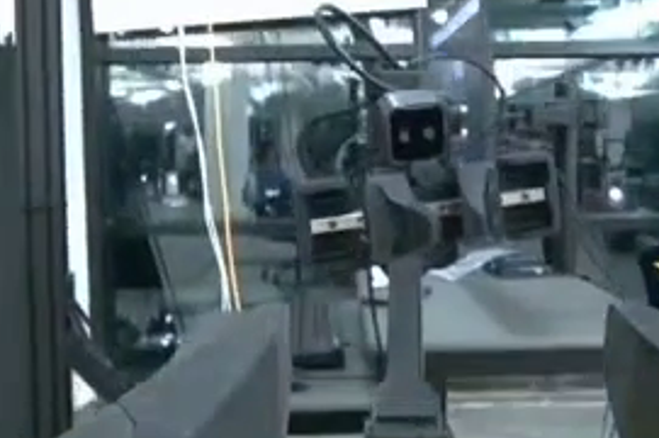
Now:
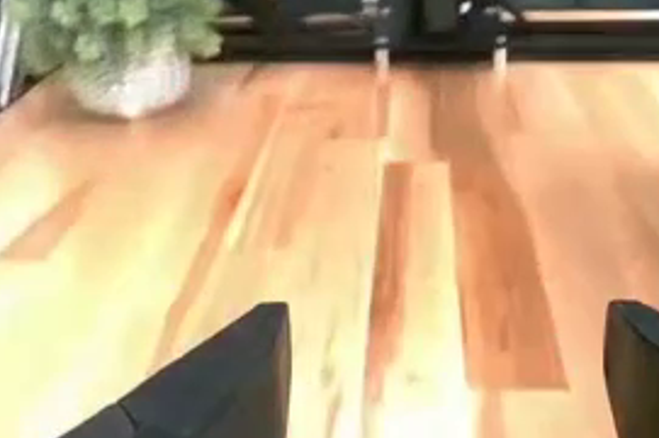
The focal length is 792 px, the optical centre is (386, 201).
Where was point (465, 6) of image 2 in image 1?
out of view
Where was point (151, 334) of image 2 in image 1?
out of view
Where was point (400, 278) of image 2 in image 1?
out of view
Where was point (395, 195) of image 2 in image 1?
out of view
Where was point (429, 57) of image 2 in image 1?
out of view
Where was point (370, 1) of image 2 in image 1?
out of view
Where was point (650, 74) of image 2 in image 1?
out of view
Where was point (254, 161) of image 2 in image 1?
out of view
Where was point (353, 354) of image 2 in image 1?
out of view
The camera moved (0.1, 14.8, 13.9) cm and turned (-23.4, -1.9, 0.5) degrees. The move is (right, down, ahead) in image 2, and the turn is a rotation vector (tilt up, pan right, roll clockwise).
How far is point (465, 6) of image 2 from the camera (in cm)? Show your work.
In image 1: out of view, so can't triangulate
Estimated depth ≈ 73.2 cm
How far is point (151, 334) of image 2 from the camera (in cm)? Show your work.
In image 1: out of view, so can't triangulate
Estimated depth ≈ 37.2 cm
